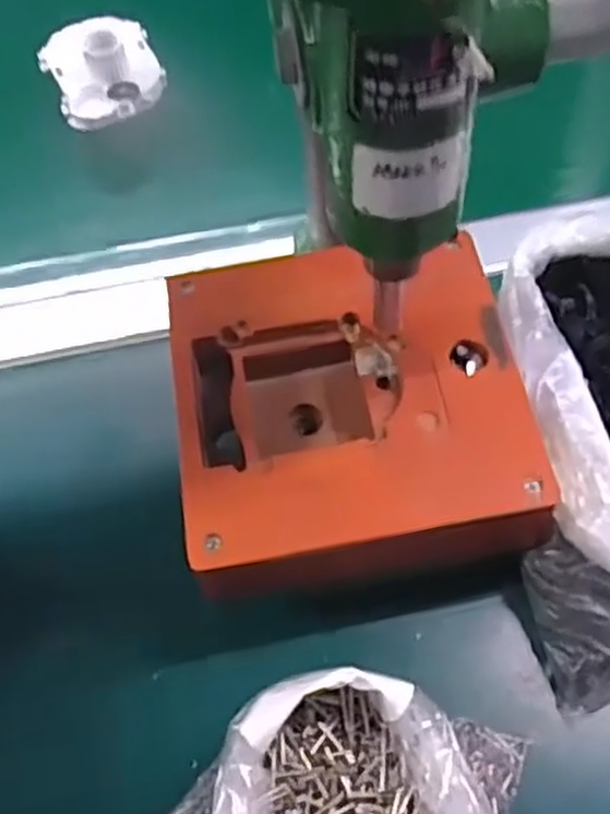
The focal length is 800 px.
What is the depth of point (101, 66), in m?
0.50
